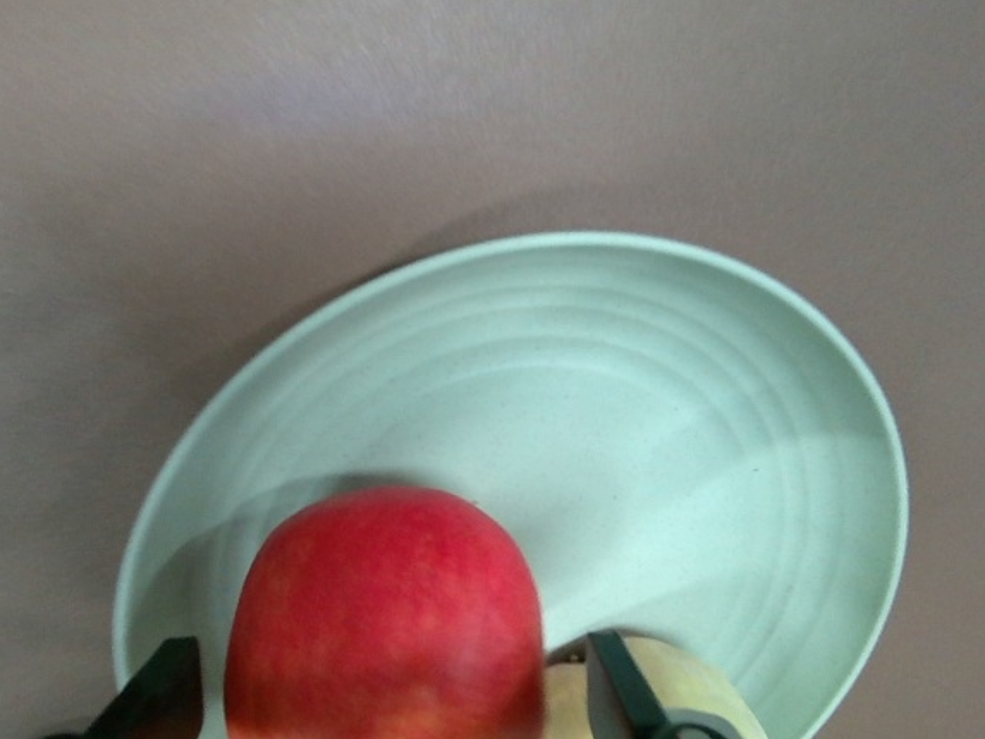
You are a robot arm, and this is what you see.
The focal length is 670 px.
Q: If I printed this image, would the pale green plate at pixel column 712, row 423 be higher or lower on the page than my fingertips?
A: In the image, the pale green plate at pixel column 712, row 423 appears higher than the fingertips.
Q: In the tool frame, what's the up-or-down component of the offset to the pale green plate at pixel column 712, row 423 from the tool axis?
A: Just 5.2 cm up.
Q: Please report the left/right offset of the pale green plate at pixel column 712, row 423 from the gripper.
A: I'd say 8.9 cm to the right.
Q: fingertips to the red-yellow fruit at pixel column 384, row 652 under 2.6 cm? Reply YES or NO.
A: NO
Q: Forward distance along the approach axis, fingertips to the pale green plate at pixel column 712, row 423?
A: Approx. 3.0 cm.
